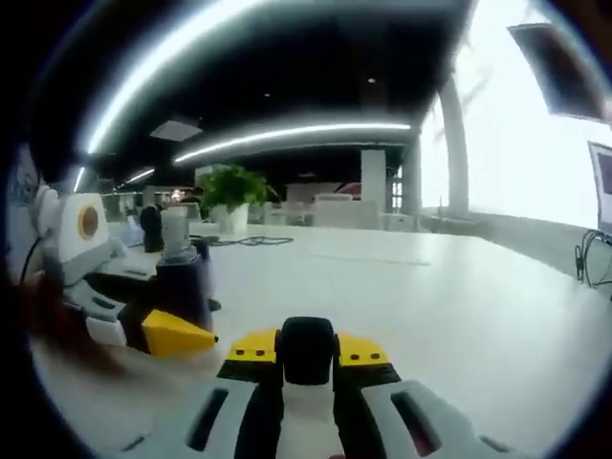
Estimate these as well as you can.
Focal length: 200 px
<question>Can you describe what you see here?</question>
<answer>Yellow-tipped gripper jaws hold a small black object over a white table, with another gripper and a dark bottle on the left and an office with bright curved ceiling lights behind.</answer>
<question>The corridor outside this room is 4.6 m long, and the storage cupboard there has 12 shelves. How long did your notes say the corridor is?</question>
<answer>4.6 m long</answer>
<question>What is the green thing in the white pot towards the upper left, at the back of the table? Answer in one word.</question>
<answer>Plant</answer>
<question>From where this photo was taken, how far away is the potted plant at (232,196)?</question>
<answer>79.4 cm</answer>
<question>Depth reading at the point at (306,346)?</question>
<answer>9.2 cm</answer>
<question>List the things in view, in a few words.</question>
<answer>Gripper jaws, small black object, dark bottle, plant, white table, ceiling lights</answer>
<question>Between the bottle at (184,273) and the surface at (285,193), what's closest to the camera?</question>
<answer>The bottle at (184,273)</answer>
